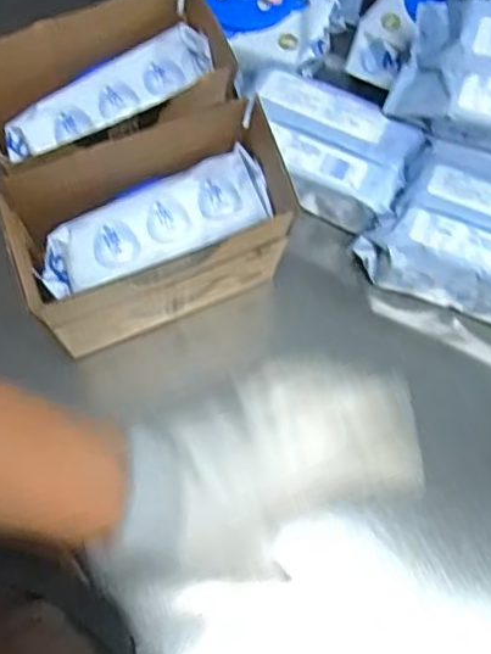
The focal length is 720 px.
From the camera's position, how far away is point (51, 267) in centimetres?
52.9

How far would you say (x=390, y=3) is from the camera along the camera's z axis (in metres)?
0.686

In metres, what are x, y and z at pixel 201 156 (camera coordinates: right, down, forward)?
(-0.035, -0.133, 0.554)

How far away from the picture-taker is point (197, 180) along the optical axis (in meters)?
0.544

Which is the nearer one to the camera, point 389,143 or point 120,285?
point 120,285

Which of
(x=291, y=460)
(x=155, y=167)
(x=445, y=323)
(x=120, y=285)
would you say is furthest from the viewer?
(x=445, y=323)

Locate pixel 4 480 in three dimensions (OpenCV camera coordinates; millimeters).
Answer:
(-105, 66, 332)

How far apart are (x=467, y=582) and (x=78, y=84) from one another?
19.67 inches

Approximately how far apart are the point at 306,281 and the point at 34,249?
0.277 metres

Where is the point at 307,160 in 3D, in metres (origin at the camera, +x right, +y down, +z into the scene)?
(0.053, -0.144, 0.607)

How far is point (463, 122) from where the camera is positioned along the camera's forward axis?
57.2cm

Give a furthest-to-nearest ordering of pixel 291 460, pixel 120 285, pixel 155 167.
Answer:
pixel 155 167 → pixel 120 285 → pixel 291 460

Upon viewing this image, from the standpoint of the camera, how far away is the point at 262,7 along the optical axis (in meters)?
0.658

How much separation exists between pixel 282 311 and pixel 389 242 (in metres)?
0.149

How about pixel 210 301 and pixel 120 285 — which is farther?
pixel 210 301

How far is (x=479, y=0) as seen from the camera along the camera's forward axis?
574mm

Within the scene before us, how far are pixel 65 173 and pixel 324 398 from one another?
0.790 ft

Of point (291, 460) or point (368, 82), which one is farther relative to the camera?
point (368, 82)

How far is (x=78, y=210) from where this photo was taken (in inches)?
20.97

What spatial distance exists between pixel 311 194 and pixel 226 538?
0.343 meters

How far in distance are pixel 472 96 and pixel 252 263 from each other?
22.3 cm

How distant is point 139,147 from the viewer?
511 mm

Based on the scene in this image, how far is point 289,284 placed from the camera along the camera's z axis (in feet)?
2.336
